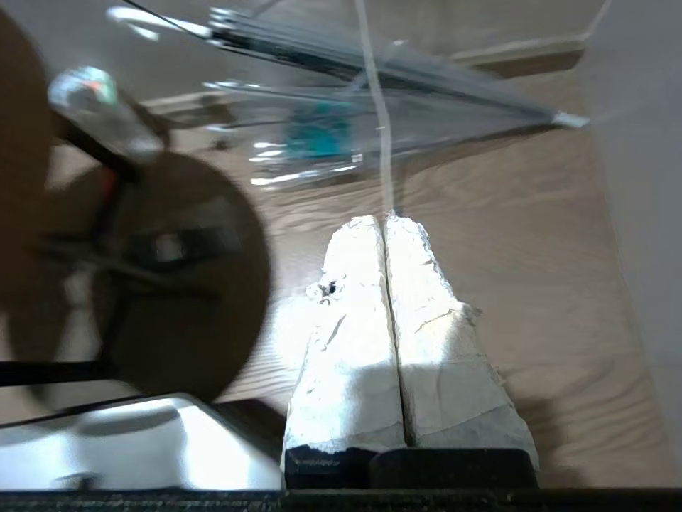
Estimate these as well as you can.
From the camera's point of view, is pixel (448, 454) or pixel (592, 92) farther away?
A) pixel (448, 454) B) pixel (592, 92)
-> B) pixel (592, 92)
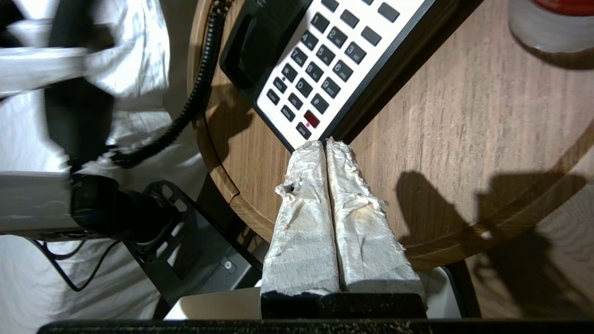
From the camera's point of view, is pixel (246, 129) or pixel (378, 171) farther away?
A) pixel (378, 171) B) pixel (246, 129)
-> B) pixel (246, 129)
